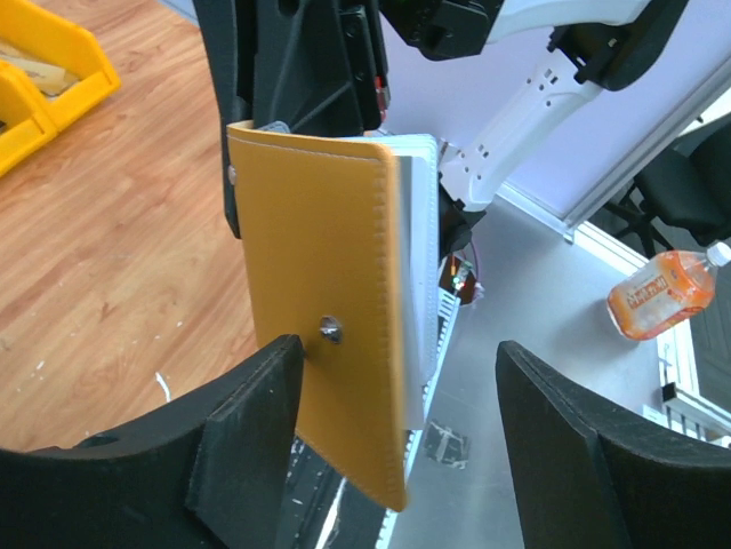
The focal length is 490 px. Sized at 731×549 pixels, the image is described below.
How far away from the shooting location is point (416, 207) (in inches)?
5.00

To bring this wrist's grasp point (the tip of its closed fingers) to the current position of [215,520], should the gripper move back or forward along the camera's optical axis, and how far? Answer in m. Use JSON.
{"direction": "back", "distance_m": 0.065}

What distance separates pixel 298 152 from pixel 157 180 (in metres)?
0.559

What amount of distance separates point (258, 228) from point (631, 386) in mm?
765

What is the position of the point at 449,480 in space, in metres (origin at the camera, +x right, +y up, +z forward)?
(0.095, -0.233, 0.549)

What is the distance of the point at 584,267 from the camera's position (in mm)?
884

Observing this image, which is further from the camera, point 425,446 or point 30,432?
point 425,446

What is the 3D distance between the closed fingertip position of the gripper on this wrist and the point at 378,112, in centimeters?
11.8

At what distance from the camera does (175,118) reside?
70.7 cm

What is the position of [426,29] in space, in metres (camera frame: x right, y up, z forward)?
(0.036, 0.144, 0.289)

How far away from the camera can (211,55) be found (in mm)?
183

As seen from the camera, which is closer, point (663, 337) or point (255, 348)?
point (255, 348)

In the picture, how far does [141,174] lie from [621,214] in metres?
2.404

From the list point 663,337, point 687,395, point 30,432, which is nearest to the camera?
point 30,432

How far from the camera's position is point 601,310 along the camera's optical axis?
82.8 cm

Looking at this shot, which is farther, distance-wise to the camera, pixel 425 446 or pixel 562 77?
pixel 425 446

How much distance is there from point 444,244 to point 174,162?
1.204 feet

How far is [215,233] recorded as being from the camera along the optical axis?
0.622 meters

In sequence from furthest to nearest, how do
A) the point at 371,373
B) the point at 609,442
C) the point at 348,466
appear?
1. the point at 348,466
2. the point at 371,373
3. the point at 609,442

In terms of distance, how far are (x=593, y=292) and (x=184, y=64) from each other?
30.37 inches

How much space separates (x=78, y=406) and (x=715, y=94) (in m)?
0.901

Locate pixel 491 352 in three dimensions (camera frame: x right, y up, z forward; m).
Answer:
(0.177, -0.110, 0.680)

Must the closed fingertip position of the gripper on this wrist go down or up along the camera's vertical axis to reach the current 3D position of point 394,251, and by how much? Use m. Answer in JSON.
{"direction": "up", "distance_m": 0.026}

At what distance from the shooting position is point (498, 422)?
0.618 m

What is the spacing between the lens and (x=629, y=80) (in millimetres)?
466

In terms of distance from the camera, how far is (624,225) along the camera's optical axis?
2.502 metres

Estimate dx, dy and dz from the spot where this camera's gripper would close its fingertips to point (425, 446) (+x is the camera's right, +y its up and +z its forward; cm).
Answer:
(6.0, -17.8, 41.2)
